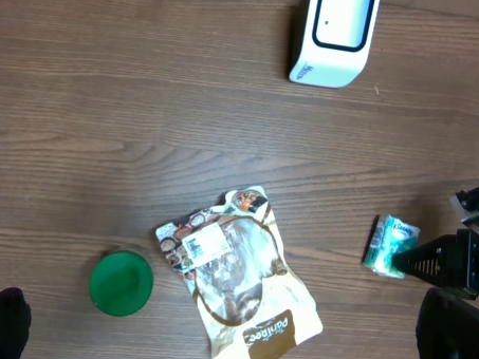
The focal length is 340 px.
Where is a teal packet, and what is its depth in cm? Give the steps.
Pixel: (395, 234)
Opposite edges: (381, 275), (401, 221)
Size in pixels = √((401 − 381)² + (275 − 221)²) = 58 px
Physical size ≈ 7.9 cm
Distance = focal length × physical size ÷ size in pixels = 340 × 7.9 ÷ 58 = 46.3 cm
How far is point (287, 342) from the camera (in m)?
0.438
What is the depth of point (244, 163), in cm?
46.9
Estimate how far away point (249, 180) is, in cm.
46.8
